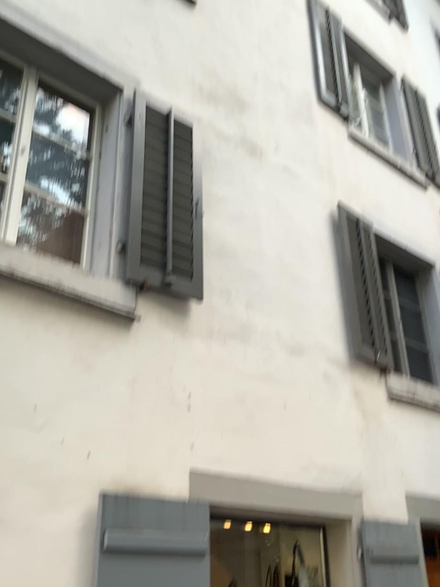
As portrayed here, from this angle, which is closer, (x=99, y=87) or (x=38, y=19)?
(x=38, y=19)

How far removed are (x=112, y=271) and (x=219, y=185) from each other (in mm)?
1282

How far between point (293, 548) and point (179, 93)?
3238 millimetres

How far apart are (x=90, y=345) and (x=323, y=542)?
2.27 meters

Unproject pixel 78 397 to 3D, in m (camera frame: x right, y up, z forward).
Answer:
(-0.70, -0.51, 3.25)

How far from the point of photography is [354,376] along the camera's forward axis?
198 inches

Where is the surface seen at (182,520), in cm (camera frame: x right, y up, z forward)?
(-19, -114, 336)

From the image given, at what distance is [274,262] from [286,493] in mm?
1620

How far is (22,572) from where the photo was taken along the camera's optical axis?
110 inches

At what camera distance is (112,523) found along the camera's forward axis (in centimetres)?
309

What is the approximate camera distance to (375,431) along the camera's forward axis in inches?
194

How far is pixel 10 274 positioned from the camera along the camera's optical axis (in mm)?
3172

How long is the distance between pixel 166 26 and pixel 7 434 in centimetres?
328

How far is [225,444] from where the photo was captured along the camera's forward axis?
3.88m

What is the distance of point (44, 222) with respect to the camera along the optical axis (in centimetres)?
380

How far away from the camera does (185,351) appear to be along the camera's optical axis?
3.90 meters

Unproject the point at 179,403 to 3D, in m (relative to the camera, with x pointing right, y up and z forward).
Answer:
(-0.23, -0.62, 3.73)

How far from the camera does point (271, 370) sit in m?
4.39

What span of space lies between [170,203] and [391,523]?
267cm
